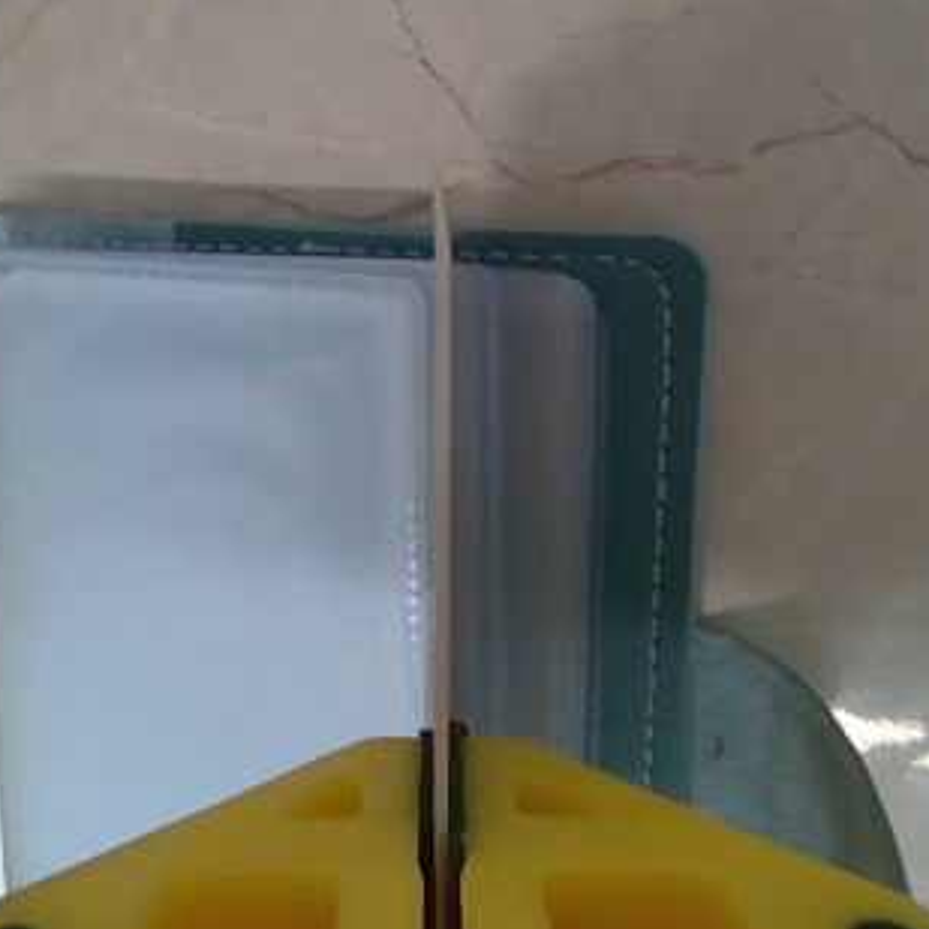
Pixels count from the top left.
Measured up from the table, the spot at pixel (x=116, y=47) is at 0.0 in.
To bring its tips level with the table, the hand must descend 1.7 in.
